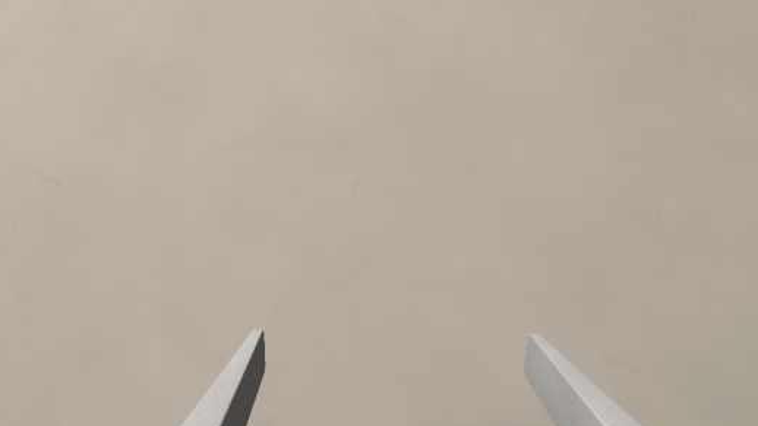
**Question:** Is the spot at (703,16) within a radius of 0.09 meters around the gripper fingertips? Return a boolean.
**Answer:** False

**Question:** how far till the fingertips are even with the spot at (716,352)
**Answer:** Still 0.032 meters.

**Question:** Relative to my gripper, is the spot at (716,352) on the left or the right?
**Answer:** Right, as far as I can tell.

